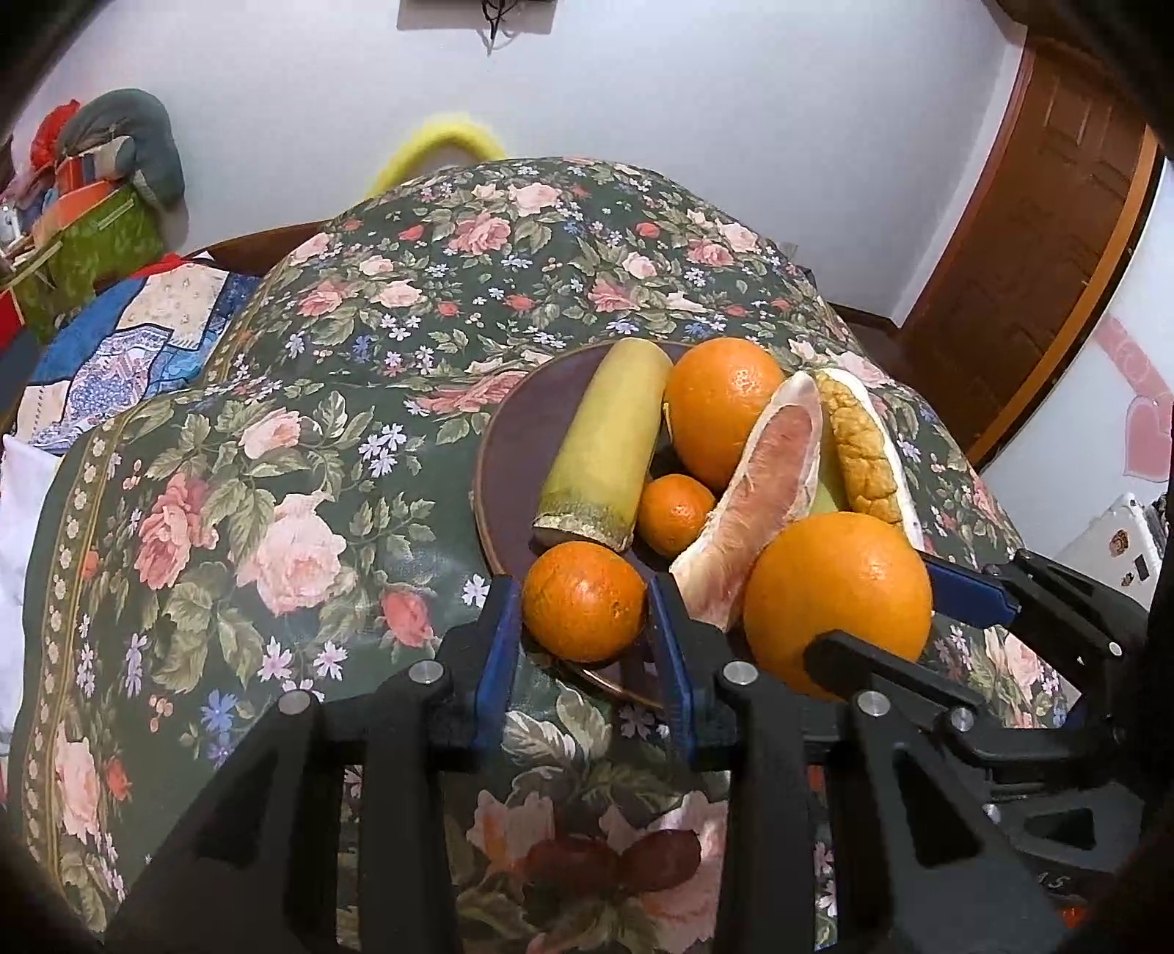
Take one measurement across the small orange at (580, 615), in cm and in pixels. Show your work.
Actual size ~ 3.5 cm
Opposite edges: (576, 661), (587, 542)
Apparent size = sqrt((587 - 576)**2 + (661 - 542)**2) = 120 px
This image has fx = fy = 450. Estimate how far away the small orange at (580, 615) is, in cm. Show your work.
Distance from the camera = focal length * actual size / apparent size = 450 * 3.5 / 120 = 13.1 cm
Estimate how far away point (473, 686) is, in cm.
7.5
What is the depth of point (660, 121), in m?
1.050
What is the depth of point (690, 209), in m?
0.497
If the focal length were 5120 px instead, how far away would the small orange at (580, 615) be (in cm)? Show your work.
Distance from the camera = focal length * actual size / apparent size = 5120 * 3.5 / 120 = 149.3 cm
